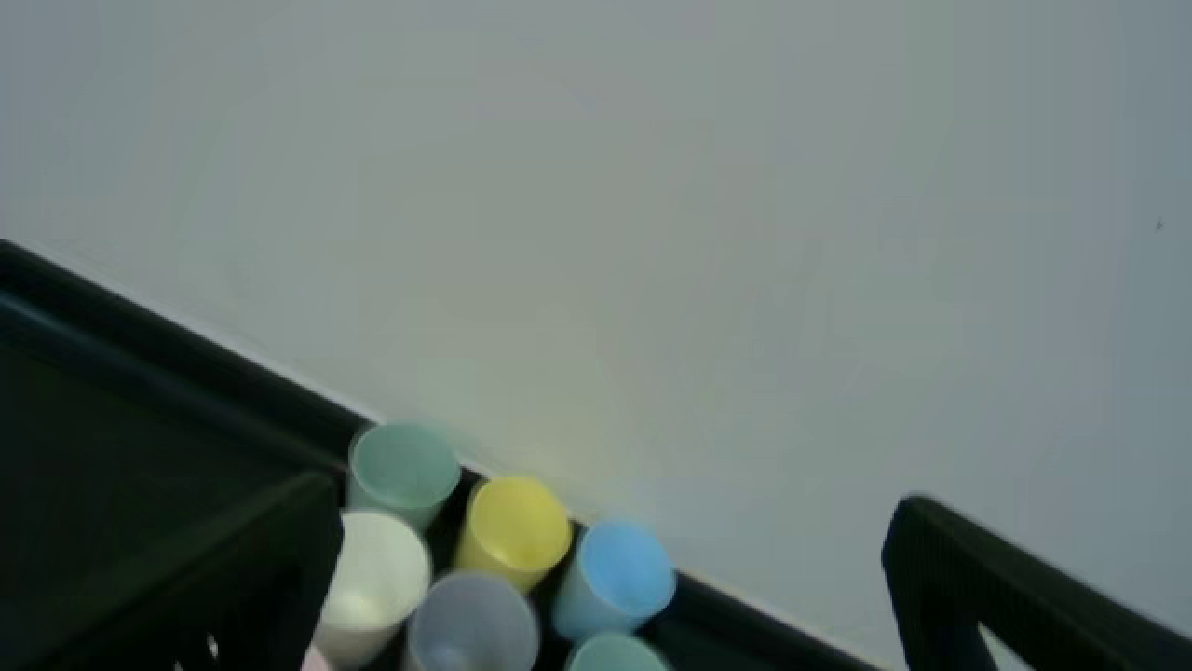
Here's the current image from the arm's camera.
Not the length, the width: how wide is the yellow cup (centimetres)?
7.5
